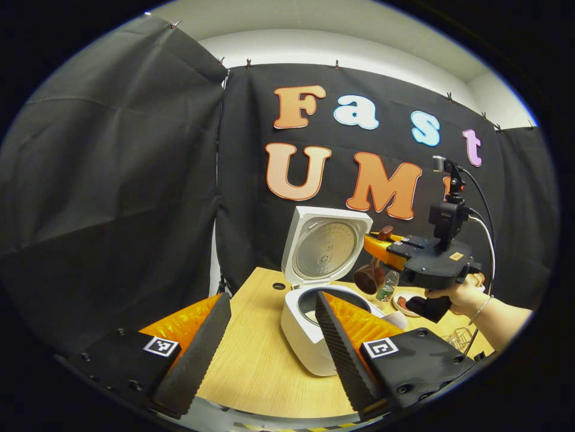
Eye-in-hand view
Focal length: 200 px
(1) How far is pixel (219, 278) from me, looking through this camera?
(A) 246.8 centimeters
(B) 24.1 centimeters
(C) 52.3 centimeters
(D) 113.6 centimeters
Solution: (D) 113.6 centimeters
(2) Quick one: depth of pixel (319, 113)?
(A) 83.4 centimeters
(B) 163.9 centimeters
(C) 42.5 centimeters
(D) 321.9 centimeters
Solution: (A) 83.4 centimeters
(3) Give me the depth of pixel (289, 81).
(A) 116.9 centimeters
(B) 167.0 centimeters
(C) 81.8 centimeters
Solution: (C) 81.8 centimeters
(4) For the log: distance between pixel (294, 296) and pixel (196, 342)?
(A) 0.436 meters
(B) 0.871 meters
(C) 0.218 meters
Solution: (A) 0.436 meters
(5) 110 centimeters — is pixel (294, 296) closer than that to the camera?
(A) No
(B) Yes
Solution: (B) Yes
